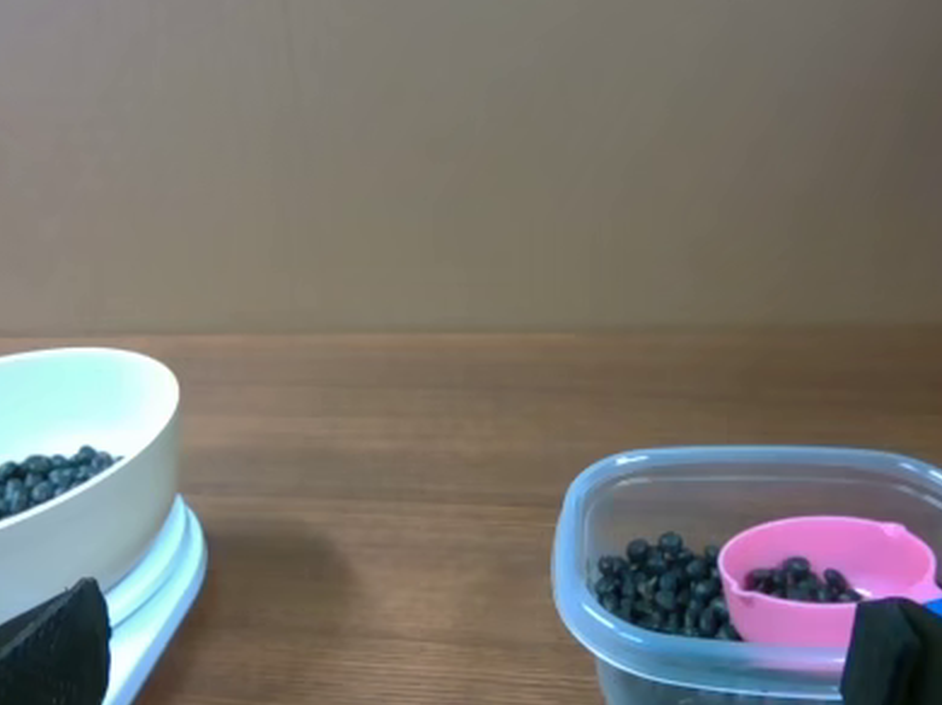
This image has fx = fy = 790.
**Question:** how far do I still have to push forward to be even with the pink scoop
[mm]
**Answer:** 172 mm

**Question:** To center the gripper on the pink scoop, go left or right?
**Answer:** right

